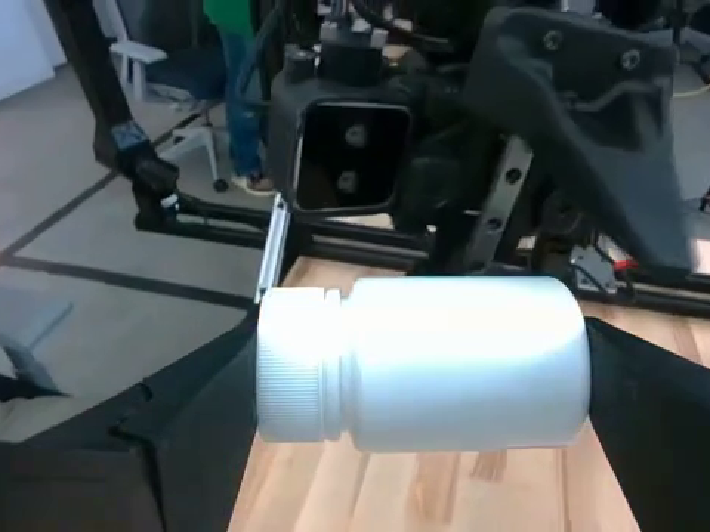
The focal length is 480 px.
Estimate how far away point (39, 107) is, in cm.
341.7
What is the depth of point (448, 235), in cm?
16.5
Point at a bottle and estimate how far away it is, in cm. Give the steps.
Location: (429, 362)
Edges: (421, 279), (424, 450)
Size in pixels = √((424 − 421)² + (450 − 279)²) = 171 px
Real size ≈ 3.7 cm
Distance from the camera = focal length × real size ÷ size in pixels = 480 × 3.7 ÷ 171 = 10.4 cm
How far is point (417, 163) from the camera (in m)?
0.156
